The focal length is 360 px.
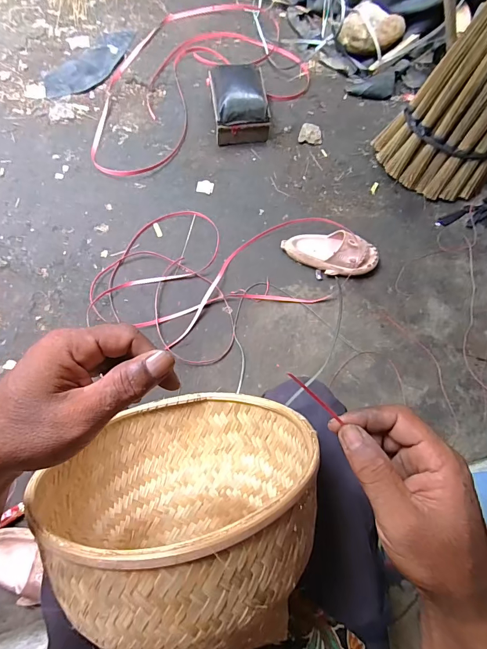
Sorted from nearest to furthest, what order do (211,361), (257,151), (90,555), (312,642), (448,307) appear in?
(90,555)
(312,642)
(211,361)
(448,307)
(257,151)

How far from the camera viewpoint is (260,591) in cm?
24.8

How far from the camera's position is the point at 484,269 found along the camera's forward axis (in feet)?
3.462

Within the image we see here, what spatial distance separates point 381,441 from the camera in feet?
0.886

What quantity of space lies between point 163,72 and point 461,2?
97.0 centimetres

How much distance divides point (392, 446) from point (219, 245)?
0.871m

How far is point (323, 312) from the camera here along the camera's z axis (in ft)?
3.328

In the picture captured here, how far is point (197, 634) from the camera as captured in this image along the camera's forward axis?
0.235 metres

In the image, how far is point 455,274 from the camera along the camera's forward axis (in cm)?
106.5

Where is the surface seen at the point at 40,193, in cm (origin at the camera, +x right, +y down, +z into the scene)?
(-64.2, -41.3, 110.2)

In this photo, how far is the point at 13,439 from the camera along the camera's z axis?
199mm

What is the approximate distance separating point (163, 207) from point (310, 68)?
0.765 meters

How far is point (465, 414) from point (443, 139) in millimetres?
733

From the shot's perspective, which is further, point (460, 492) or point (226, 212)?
point (226, 212)

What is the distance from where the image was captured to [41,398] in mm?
205

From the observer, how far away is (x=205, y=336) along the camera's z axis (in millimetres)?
973

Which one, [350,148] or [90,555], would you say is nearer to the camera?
[90,555]

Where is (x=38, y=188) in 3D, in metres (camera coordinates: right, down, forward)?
(-0.650, -0.429, 1.106)

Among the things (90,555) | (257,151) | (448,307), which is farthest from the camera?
(257,151)

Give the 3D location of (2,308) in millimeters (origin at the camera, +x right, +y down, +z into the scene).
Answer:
(-689, -44, 987)

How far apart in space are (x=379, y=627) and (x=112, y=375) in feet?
1.374

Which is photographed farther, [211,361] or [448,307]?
[448,307]

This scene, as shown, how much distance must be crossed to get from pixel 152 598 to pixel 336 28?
1.657 m
